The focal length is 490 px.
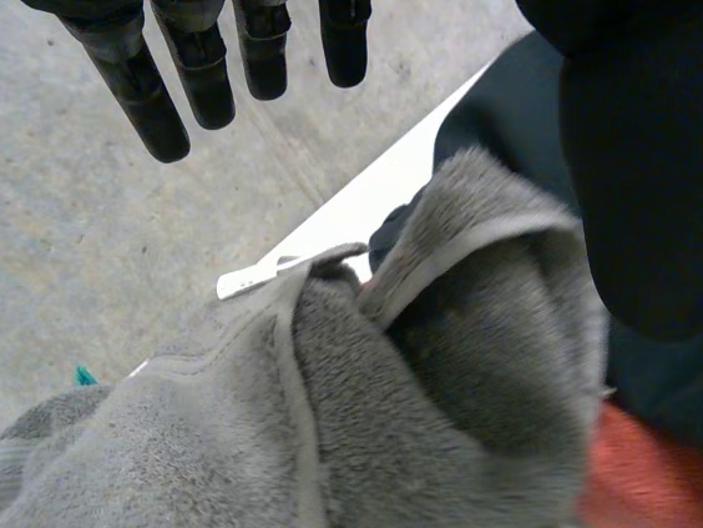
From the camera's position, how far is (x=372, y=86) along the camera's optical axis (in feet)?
2.201

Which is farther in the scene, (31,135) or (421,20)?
(421,20)

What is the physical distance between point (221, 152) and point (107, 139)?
12.3 cm

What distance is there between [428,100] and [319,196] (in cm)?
22.2

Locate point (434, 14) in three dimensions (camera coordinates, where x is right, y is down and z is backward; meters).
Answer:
(0.119, -0.357, -0.698)

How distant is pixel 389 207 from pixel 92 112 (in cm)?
33.2

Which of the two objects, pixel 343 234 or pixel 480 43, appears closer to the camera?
pixel 343 234

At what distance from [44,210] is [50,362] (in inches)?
6.58

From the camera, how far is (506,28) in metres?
0.761

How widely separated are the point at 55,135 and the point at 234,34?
22.9cm

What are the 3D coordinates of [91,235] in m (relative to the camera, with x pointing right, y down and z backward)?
(-0.286, -0.032, -0.541)

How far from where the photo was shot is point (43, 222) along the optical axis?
518 mm

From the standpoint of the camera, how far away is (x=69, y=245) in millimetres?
533

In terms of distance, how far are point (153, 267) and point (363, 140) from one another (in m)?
0.319

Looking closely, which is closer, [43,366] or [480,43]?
[43,366]

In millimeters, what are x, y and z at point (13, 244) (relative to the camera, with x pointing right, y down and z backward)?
(-350, -21, -509)

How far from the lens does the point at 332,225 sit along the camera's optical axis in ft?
1.884

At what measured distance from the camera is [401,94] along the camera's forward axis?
69.4cm

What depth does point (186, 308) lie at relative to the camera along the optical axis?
598 millimetres

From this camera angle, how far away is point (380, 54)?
67.0 cm

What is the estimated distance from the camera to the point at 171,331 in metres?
0.593
